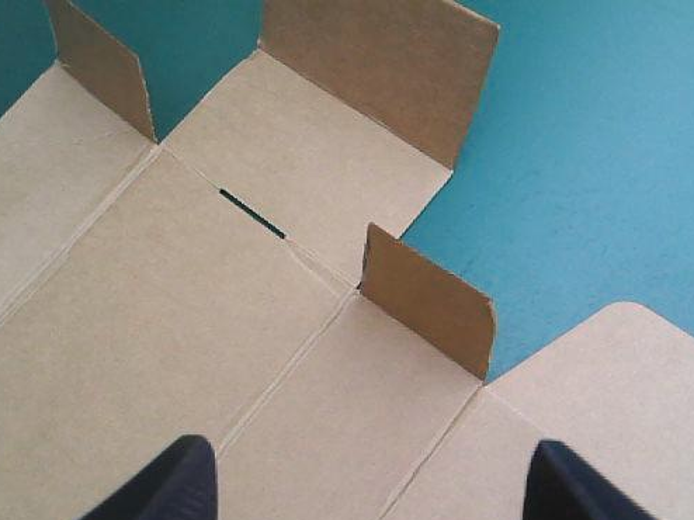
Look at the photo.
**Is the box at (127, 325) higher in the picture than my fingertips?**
yes

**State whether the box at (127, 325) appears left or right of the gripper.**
left

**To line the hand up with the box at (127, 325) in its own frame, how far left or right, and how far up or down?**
left by 15.3 cm and down by 9.7 cm

